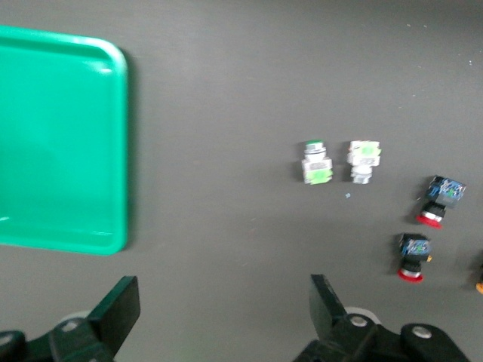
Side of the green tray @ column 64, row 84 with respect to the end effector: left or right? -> Left
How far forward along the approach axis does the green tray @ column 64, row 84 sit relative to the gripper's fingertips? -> About 284 mm
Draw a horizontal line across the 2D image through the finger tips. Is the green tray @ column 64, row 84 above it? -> Yes
